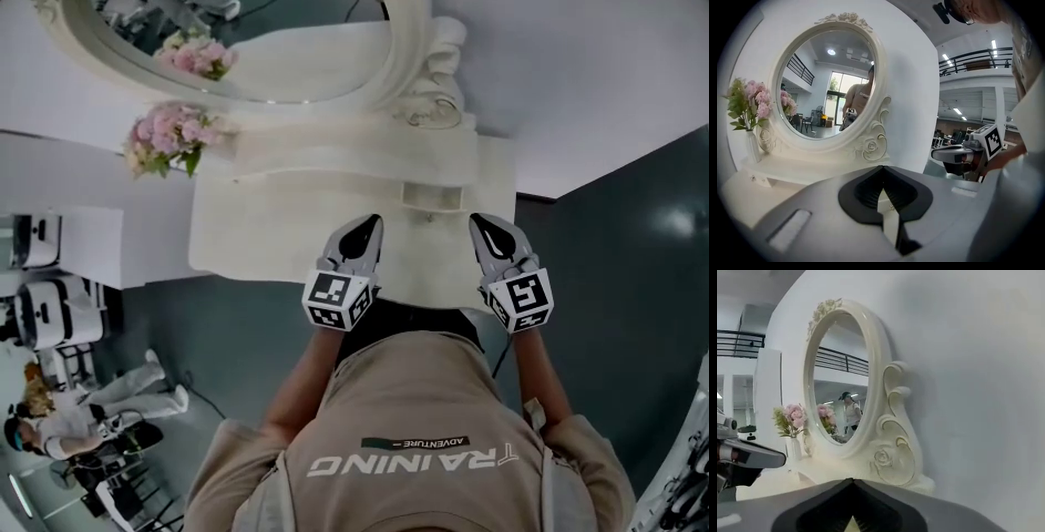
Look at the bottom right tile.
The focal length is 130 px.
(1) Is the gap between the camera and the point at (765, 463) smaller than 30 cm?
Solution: Yes.
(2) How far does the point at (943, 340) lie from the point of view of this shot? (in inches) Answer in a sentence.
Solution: The range from the camera to the point at (943, 340) is 11.4 in.
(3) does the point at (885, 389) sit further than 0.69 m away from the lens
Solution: No.
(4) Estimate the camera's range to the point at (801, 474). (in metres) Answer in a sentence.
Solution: The distance from the camera to the point at (801, 474) is 0.478 m.
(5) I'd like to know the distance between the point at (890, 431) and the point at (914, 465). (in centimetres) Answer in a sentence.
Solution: In the real scene, the point at (890, 431) and the point at (914, 465) are separated by 9.9 cm, point to point.
